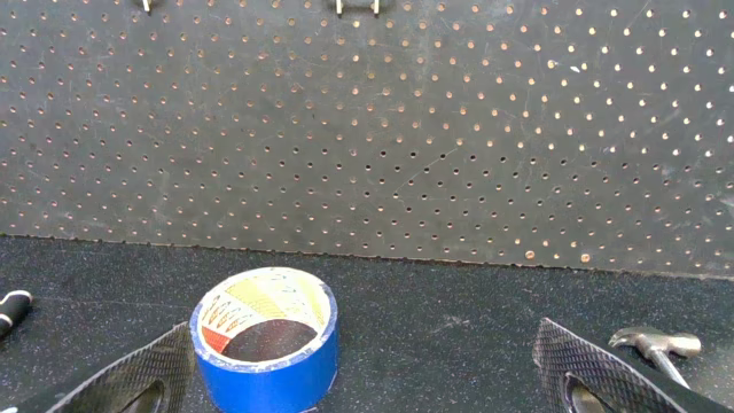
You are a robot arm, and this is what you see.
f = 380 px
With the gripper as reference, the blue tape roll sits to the left.
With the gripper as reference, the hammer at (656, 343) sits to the right.
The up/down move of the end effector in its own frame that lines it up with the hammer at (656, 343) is 137 mm down.
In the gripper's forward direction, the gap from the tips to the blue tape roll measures 64 mm.
